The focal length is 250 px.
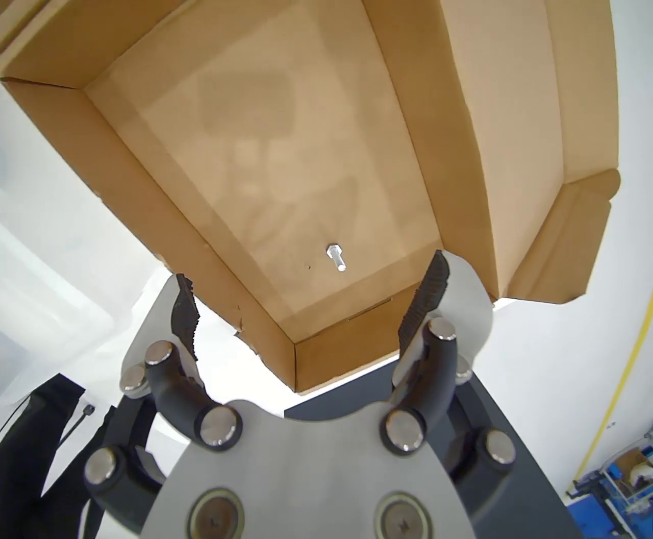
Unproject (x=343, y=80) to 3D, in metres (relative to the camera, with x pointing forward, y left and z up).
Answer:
(0.181, -0.024, 0.138)

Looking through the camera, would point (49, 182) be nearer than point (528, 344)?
Yes

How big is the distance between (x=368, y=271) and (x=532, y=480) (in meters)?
0.75

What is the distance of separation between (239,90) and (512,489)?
93.0 centimetres

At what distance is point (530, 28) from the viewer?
0.562 feet

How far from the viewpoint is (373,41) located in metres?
0.17

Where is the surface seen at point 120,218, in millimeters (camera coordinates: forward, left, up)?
(150, 118, 27)

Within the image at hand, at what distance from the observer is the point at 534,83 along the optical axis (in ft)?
0.61

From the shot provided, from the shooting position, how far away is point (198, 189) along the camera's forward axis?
206 mm

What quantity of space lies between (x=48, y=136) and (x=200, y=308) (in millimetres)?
188

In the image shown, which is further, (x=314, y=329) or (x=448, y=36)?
(x=314, y=329)

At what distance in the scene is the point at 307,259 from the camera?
25.0 centimetres

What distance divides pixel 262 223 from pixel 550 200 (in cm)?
31.3

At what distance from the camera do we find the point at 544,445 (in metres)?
2.36

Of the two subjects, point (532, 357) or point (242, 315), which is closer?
point (242, 315)

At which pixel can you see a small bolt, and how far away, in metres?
(334, 257), 0.239 metres

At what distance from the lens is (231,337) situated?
29.3 cm

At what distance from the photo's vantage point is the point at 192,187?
205 millimetres
